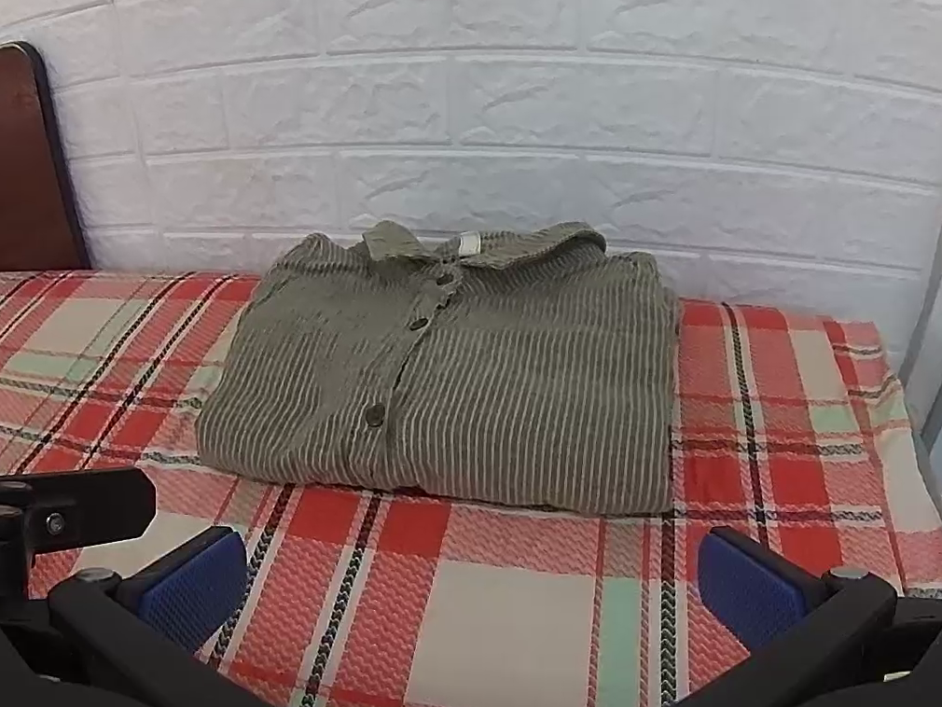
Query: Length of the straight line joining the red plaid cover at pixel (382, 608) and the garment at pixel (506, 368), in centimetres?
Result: 13.8 centimetres or so.
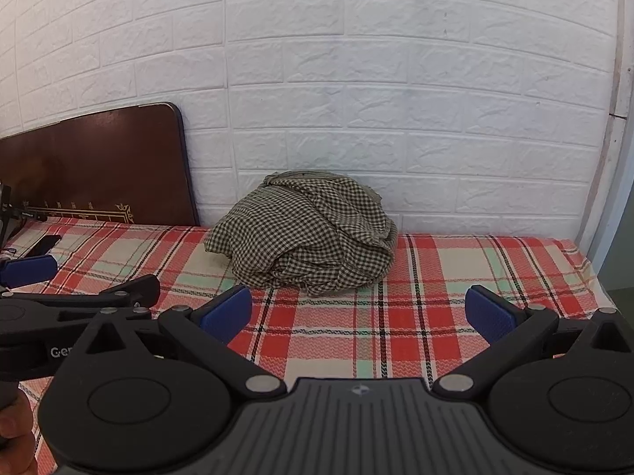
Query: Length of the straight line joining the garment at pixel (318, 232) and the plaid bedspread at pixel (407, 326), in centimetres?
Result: 16.5 centimetres or so.
